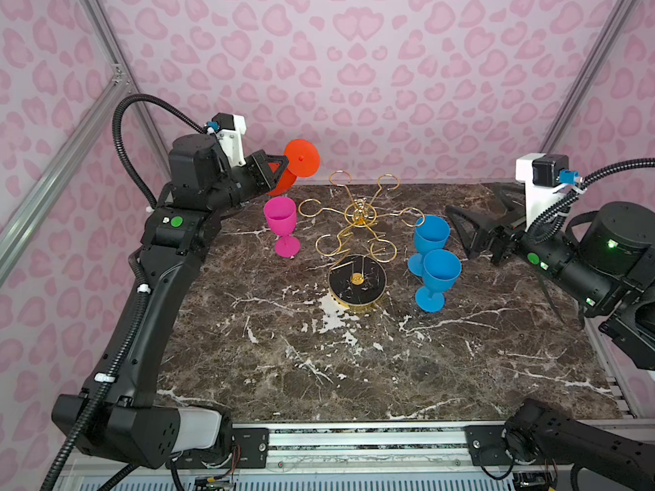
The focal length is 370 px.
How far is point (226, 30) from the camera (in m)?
0.893
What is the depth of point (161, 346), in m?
0.442
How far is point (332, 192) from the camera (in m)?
1.206
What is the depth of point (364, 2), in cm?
85.3
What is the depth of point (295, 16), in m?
0.873
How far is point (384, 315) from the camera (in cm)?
93.5
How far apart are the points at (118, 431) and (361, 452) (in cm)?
53.4
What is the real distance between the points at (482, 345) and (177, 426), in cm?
69.7
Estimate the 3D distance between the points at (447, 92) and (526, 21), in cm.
23.6
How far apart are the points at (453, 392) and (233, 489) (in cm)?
49.0
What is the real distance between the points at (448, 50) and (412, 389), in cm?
82.2
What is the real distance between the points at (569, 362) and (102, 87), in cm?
128.1
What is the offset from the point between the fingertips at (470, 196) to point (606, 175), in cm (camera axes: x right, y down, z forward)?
9.1, -1.5, -14.8
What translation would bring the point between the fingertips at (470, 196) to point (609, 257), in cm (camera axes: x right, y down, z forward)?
7.3, 6.8, -17.5
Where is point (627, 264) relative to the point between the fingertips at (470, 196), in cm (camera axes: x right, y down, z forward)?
8.9, 7.5, -17.8
